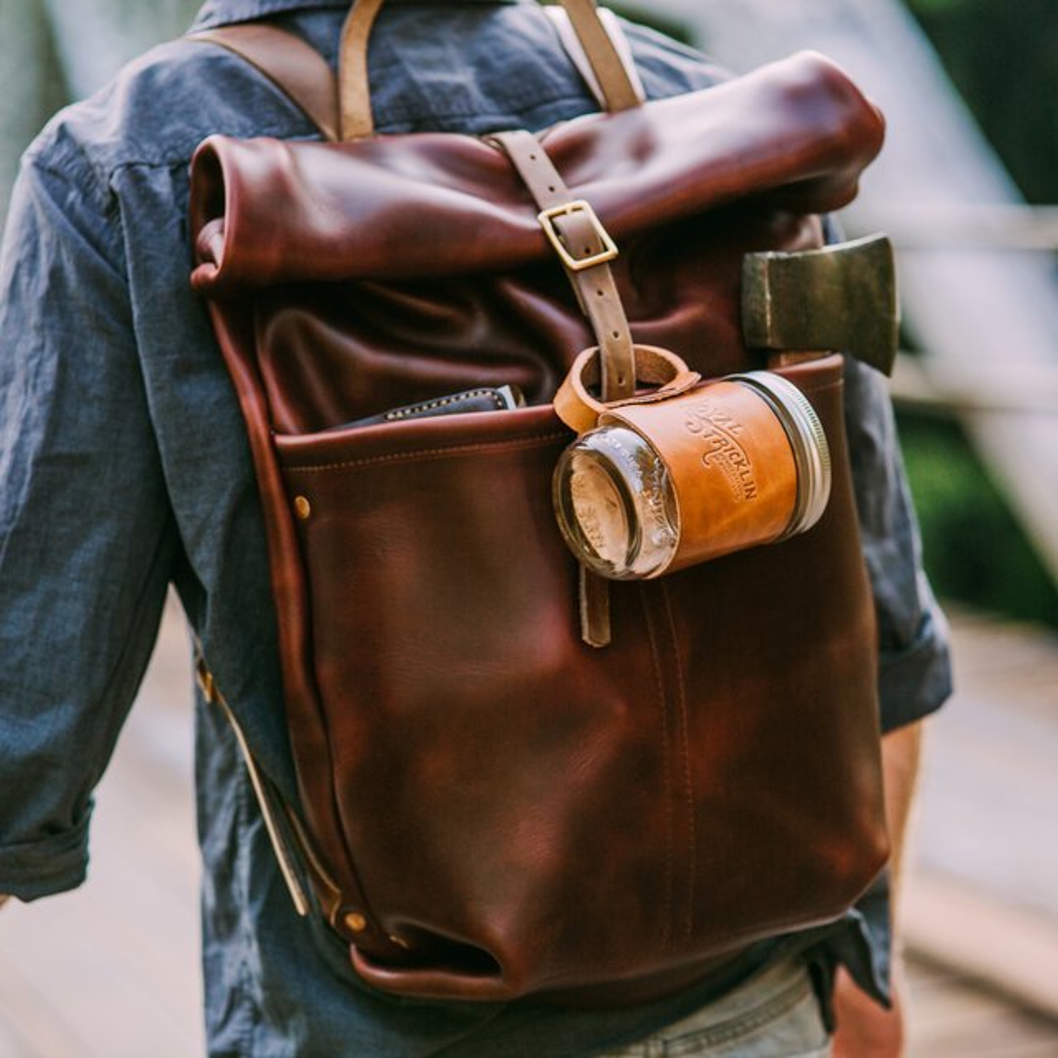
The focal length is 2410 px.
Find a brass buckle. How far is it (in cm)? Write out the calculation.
Pixel: (564, 248)
Edge pixels: (549, 209), (605, 262)
Size in the image = √((605 - 549)² + (262 - 209)²) = 77 px
Physical size ≈ 3.5 cm
Depth = focal length × physical size / size in the image = 2410 × 3.5 / 77 = 109.5 cm
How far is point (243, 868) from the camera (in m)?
1.192
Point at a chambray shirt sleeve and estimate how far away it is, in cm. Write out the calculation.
Pixel: (895, 557)
Edge pixels: (858, 362), (921, 716)
Size in the image = √((921 - 858)² + (716 - 362)²) = 360 px
Physical size ≈ 19.4 cm
Depth = focal length × physical size / size in the image = 2410 × 19.4 / 360 = 129.9 cm
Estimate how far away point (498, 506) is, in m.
1.054
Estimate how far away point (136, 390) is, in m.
1.097
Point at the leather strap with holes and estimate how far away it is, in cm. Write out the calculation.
Pixel: (595, 305)
Edge pixels: (531, 136), (610, 637)
Size in the image = √((610 - 531)² + (637 - 136)²) = 507 px
Physical size ≈ 23.0 cm
Depth = focal length × physical size / size in the image = 2410 × 23.0 / 507 = 109.3 cm
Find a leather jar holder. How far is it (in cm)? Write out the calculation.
Pixel: (686, 468)
Edge pixels: (554, 485), (829, 452)
Size in the image = √((829 - 554)² + (485 - 452)²) = 277 px
Physical size ≈ 12.0 cm
Depth = focal length × physical size / size in the image = 2410 × 12.0 / 277 = 104.4 cm
